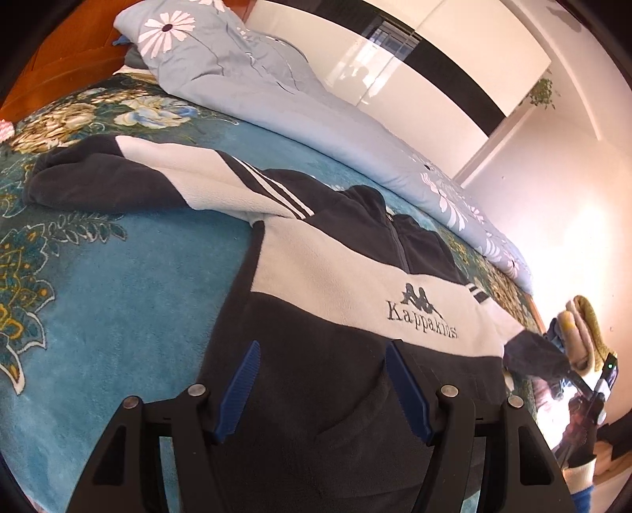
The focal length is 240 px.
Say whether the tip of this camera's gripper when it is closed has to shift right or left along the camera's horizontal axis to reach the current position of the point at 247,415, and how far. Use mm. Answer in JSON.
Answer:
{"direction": "left", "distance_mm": 46}

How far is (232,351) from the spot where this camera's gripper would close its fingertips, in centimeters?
6.6

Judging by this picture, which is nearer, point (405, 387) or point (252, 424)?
point (405, 387)

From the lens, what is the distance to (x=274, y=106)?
45.4 cm

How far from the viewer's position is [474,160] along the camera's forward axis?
2.832 metres

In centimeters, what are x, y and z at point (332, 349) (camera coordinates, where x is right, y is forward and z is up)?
(1.1, 19.5, -5.9)

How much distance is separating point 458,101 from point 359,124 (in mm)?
1366

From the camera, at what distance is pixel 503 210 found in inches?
91.04

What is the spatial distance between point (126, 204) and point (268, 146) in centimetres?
31.9

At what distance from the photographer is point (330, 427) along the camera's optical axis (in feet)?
0.502

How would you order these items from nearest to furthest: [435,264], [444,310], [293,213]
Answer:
[293,213] → [444,310] → [435,264]

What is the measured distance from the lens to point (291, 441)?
13.4 cm

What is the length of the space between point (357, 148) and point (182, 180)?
450mm

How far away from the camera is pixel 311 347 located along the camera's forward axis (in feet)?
0.616

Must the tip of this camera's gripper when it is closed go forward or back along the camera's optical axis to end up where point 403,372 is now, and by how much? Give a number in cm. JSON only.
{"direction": "back", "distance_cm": 3.9}

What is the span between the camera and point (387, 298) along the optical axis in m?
0.266

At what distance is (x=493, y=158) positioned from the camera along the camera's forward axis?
2.558 metres

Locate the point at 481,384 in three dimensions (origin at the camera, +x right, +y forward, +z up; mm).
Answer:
(217, 250, -142)

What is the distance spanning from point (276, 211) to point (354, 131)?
1.735 ft

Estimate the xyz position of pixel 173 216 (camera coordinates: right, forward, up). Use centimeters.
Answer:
(-15.2, 21.3, 6.4)

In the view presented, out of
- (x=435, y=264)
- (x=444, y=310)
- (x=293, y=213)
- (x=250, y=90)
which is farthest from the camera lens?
(x=250, y=90)

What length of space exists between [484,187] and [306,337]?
3674 mm

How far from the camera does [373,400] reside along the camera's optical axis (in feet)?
0.583

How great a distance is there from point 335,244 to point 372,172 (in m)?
0.358

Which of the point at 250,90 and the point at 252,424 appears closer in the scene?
the point at 252,424

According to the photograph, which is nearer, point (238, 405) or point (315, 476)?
point (238, 405)

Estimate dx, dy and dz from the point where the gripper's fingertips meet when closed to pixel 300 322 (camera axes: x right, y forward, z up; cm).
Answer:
(-1.6, 6.5, -0.1)
